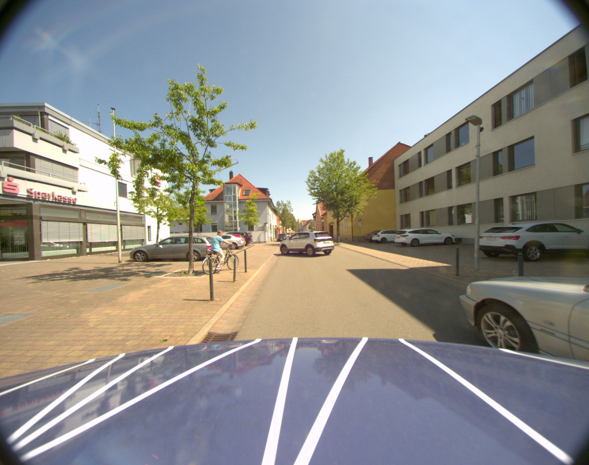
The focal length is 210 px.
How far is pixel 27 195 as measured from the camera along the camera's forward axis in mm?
11169

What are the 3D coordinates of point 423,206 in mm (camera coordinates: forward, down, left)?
(22225, -3084, -13703)

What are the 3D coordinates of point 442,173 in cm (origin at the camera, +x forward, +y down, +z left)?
(1938, -571, -1371)

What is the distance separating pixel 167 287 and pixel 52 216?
40.9 feet

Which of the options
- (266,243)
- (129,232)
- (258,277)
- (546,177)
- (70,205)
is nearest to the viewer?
(258,277)

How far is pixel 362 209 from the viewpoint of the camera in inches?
1108

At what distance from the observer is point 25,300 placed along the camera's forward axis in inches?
209

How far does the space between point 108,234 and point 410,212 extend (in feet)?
97.4

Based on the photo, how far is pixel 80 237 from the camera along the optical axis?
13.9 metres

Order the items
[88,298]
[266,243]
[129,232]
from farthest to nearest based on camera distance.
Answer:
[266,243] → [129,232] → [88,298]

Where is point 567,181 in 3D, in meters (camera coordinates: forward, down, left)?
(10.58, -2.74, -13.88)

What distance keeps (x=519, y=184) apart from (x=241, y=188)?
110 feet

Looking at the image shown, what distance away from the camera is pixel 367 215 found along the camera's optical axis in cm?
2809

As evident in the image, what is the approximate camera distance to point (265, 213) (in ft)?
115

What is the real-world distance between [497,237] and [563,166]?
668cm

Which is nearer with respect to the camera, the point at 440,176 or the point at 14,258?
the point at 14,258

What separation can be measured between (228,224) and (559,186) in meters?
34.8

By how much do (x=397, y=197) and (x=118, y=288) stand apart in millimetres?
29329

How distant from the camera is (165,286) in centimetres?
666

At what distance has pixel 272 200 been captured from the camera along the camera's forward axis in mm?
35289

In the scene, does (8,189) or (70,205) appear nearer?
(8,189)

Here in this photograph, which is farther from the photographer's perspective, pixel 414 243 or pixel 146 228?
pixel 146 228

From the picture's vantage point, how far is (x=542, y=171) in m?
11.6
